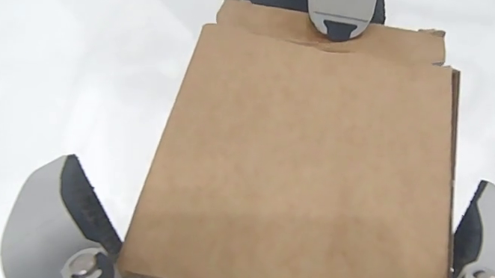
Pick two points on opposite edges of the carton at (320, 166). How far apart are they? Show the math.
Actual size ≈ 8.5 cm
Edges: (160, 141), (453, 188)
Apparent size = √((453 − 160)² + (188 − 141)²) = 297 px
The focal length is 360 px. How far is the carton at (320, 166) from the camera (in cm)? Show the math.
Distance from the camera = focal length × actual size ÷ apparent size = 360 × 8.5 ÷ 297 = 10.3 cm
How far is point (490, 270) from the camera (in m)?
0.085
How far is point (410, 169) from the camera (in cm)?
10.1
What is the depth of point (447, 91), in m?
0.113
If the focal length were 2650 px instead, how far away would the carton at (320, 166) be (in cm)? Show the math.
Distance from the camera = focal length × actual size ÷ apparent size = 2650 × 8.5 ÷ 297 = 75.8 cm
